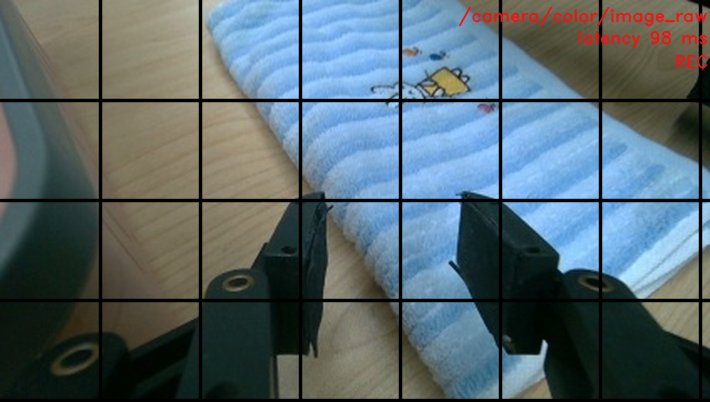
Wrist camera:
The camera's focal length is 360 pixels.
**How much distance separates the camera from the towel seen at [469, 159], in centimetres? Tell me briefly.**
Estimated at 16.5 cm.

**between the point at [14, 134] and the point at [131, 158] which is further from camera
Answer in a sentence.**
The point at [131, 158] is farther.

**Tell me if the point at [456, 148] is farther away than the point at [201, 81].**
no

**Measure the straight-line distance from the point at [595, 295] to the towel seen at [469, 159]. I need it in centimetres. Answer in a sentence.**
The distance is about 10.9 cm.

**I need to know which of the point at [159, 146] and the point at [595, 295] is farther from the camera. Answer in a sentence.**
The point at [159, 146] lies farther out.

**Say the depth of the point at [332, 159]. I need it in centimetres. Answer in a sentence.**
It's roughly 15.0 cm from the lens.

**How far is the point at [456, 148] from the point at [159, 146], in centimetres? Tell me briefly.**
approx 14.6 cm

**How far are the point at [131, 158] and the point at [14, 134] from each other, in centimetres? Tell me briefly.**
About 12.7 cm apart.

